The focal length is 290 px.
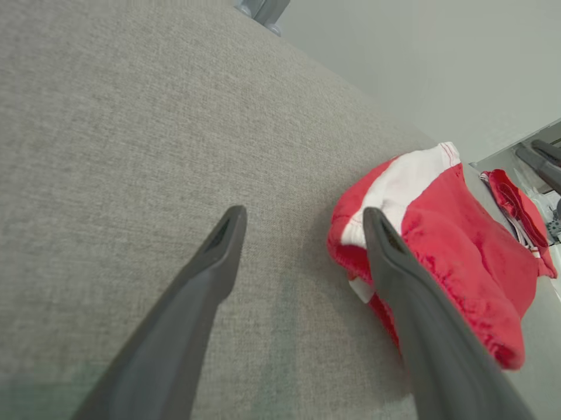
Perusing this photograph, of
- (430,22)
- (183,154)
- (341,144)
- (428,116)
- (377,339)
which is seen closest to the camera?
(183,154)

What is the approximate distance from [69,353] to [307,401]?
9.2 centimetres

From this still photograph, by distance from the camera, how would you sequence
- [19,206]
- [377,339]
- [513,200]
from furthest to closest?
[513,200] → [377,339] → [19,206]

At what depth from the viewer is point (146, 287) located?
0.352 feet

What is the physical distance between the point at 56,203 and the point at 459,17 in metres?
0.760

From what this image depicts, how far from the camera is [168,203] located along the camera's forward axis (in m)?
0.125

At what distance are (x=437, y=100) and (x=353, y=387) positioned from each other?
834 mm

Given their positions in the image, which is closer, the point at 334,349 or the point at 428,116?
the point at 334,349

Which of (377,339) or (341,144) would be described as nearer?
(377,339)

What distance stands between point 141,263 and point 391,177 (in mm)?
167

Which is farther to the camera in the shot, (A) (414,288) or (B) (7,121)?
(B) (7,121)

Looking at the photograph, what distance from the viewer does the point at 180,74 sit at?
6.37 inches

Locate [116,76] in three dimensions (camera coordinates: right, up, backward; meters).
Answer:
(-0.079, 0.065, -0.138)

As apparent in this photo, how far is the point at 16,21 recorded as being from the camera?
4.74 inches

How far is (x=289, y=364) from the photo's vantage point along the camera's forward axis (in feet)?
0.412

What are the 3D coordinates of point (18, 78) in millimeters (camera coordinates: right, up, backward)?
(-105, 53, -112)

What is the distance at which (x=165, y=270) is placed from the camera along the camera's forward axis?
0.113 metres

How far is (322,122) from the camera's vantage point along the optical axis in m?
0.229

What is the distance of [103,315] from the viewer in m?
0.097

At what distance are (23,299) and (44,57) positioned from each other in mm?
103

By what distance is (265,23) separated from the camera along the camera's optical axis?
0.552 m

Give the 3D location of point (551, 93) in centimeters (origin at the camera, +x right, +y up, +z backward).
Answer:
(79.2, 34.0, -74.8)

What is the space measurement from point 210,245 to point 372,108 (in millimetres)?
296
